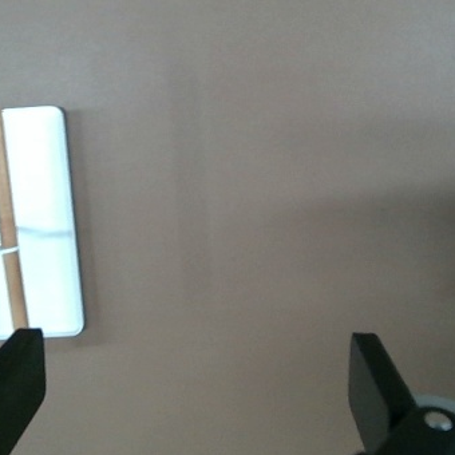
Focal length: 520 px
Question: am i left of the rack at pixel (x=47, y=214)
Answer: no

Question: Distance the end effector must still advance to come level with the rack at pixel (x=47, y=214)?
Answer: About 14.4in.

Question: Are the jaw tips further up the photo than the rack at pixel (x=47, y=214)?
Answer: No.

